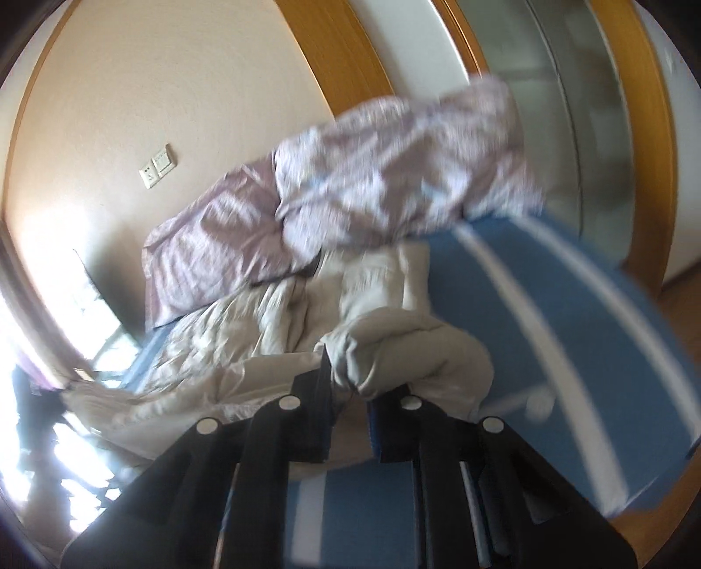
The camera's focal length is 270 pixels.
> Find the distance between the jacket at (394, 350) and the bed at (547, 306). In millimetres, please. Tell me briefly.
About 291 millimetres, straight-line.
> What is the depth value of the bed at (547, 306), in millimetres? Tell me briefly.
269 millimetres.
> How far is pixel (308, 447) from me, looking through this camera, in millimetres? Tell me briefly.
Its depth is about 63 millimetres.
